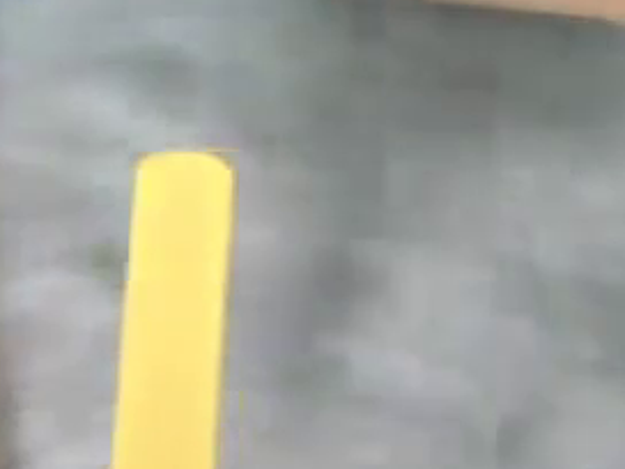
depth of the surface at column 430, row 412
In inches, please. A rough figure will do.
Answer:
7
Can you tell how far the surface at column 240, row 433 is from the camera (inches)? A rough figure will do.
Answer:
7
How far from the surface at column 240, row 433 is the surface at column 28, row 231 (inches)? A rough figure will do.
Answer:
2
If I'm looking through this camera, how far away is the surface at column 150, row 86 (inches)? A rough figure will do.
Answer:
6
Distance from the surface at column 53, row 458 to the surface at column 430, row 412 (inches)? A rough figure will do.
Answer:
3
What's the depth of the surface at column 281, row 143 in this frame (inches)? A rough figure will do.
Answer:
6
what depth is the surface at column 398, row 26 at
In inches, please. A rough figure will do.
Answer:
6
what is distance of the surface at column 53, row 458 to the camera
In inches, please. A rough figure will do.
Answer:
7
